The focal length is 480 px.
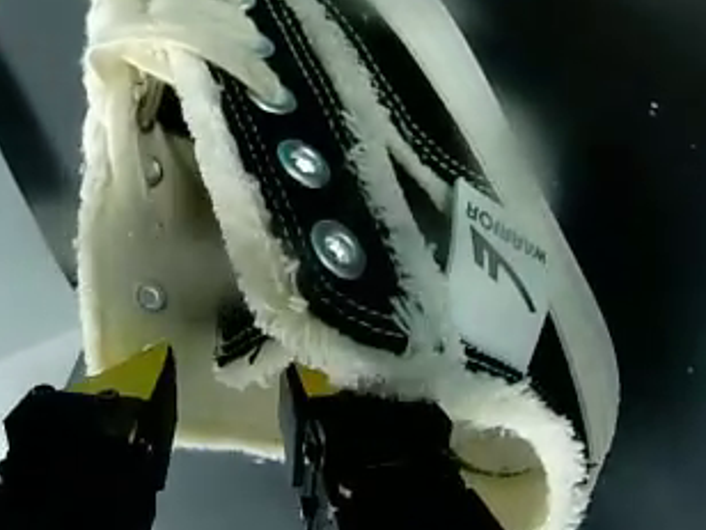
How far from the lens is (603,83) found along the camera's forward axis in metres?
0.120

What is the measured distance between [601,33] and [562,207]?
2.07 inches

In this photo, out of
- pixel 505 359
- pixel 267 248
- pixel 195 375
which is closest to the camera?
pixel 267 248

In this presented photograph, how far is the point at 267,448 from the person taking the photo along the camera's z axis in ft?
0.413

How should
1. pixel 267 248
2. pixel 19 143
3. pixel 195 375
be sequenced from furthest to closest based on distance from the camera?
pixel 19 143 → pixel 195 375 → pixel 267 248

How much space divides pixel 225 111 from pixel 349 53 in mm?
39

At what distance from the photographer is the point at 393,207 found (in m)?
0.095

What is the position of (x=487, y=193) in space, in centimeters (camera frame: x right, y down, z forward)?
(3.2, -1.5, 11.1)

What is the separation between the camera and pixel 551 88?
12.9 centimetres

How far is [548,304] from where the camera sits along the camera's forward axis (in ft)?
0.376

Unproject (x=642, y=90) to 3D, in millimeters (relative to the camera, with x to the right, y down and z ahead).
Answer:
(87, -43, 115)

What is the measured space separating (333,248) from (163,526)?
417mm

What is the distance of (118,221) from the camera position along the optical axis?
11.7 cm

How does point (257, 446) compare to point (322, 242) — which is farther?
point (257, 446)

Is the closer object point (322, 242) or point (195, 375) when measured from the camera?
point (322, 242)

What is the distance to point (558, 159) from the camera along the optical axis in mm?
135

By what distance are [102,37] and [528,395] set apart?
128 millimetres

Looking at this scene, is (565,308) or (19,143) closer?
(565,308)

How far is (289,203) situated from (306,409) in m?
0.040

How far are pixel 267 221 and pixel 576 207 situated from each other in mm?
104

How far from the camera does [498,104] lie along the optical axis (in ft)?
0.449

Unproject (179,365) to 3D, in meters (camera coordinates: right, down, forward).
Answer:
(-0.044, 0.028, 0.121)

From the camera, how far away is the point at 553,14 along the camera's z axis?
120 millimetres
